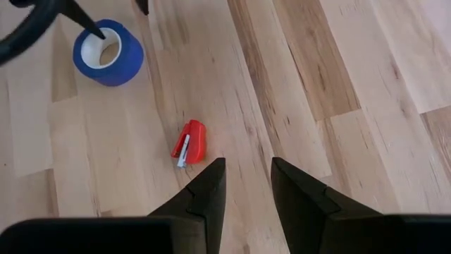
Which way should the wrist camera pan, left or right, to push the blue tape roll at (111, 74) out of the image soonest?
Right.

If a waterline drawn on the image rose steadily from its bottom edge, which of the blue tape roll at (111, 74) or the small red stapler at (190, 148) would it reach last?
The blue tape roll.

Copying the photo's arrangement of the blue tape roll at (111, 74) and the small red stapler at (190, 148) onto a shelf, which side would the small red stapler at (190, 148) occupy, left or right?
Right.

